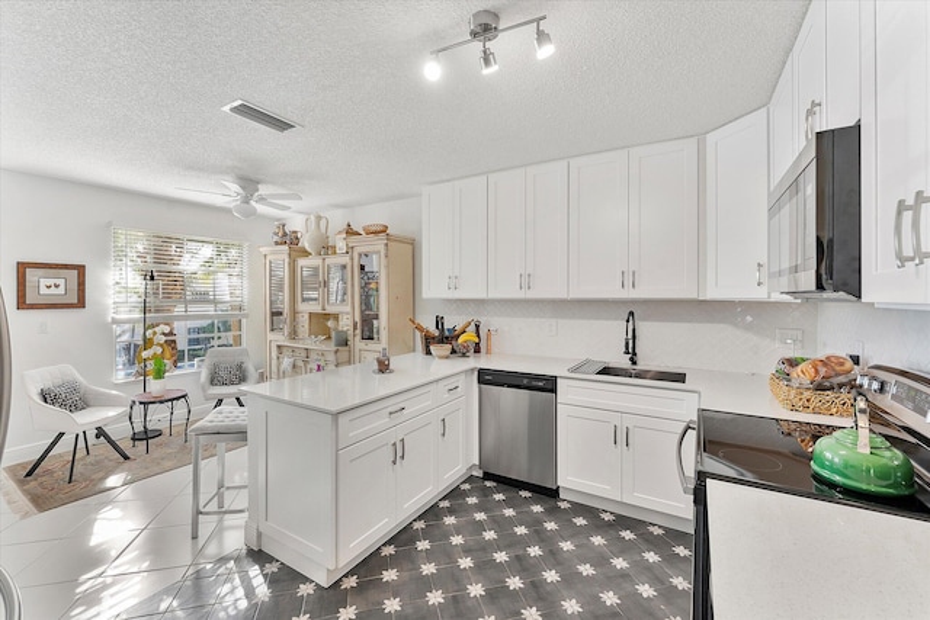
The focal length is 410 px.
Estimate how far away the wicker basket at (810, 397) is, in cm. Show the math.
Endpoints: (769, 388), (853, 409)
True span: about 37.3 cm
Span in pixels = sqrt((853 - 769)^2 + (409 - 388)^2) = 87 px
Distance from the camera = focal length * true span / span in pixels = 410 * 37.3 / 87 = 175.8 cm
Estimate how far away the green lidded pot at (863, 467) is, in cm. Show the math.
Endpoints: (812, 451), (915, 476)
True span: about 26.7 cm
Span in pixels = sqrt((915 - 812)^2 + (476 - 451)^2) = 106 px
Distance from the camera = focal length * true span / span in pixels = 410 * 26.7 / 106 = 103.3 cm
